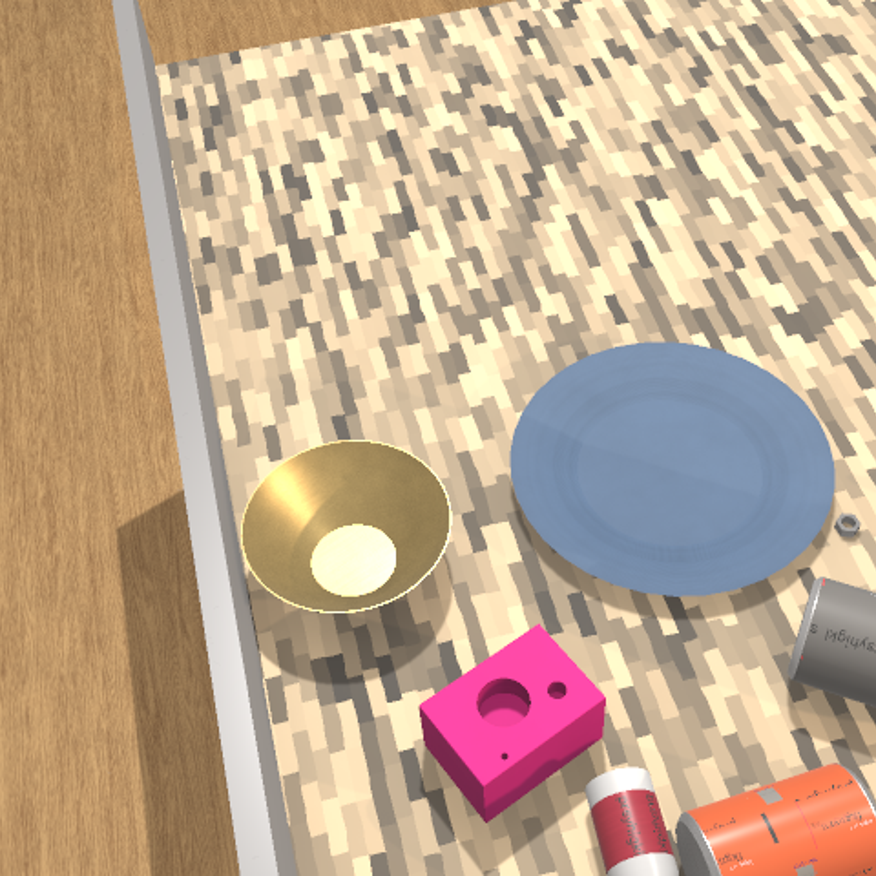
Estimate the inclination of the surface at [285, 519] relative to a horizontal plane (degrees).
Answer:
47
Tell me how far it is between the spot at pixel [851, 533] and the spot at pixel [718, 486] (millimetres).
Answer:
106
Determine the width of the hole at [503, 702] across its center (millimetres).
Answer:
35
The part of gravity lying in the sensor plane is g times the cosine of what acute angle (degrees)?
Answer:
51
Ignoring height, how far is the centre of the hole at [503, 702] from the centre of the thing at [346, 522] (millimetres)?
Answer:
188
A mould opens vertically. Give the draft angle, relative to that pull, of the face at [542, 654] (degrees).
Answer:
90
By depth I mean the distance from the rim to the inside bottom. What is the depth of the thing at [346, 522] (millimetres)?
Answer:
49
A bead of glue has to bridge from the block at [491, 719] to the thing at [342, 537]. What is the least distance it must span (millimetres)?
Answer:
79
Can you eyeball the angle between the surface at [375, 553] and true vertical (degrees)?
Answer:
90
